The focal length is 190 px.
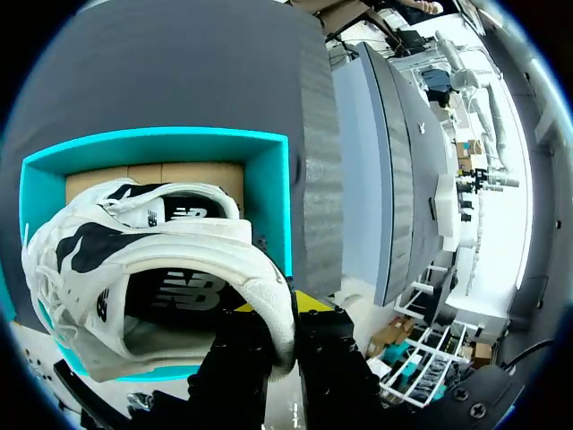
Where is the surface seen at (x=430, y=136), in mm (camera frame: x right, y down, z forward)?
(1032, -592, 952)

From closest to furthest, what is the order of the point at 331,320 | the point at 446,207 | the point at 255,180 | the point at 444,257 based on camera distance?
the point at 331,320 < the point at 255,180 < the point at 446,207 < the point at 444,257

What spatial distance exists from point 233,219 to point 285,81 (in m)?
0.384

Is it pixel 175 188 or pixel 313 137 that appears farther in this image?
pixel 313 137

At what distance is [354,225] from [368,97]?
58.0cm

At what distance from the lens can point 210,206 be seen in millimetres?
253

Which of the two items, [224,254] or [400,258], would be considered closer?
[224,254]

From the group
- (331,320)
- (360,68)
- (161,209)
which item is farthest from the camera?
(360,68)

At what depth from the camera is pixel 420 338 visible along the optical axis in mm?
2353

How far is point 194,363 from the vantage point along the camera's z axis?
88mm

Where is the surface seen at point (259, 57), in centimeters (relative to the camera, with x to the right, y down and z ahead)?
(-5.9, -37.3, 31.4)

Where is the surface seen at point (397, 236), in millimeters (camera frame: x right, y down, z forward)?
(462, 66, 675)

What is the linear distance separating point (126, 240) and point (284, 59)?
0.499 meters

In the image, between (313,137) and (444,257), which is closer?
(313,137)

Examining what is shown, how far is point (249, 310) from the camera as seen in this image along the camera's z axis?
0.093m

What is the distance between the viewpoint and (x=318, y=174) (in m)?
0.418

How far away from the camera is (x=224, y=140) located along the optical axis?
0.629ft

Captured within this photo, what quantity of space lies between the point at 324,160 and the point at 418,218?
71.4cm

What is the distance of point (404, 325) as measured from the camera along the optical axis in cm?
230.5

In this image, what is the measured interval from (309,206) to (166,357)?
1.240 feet

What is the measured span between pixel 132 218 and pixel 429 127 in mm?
1615

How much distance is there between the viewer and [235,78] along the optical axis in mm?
296

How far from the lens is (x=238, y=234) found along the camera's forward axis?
137 millimetres
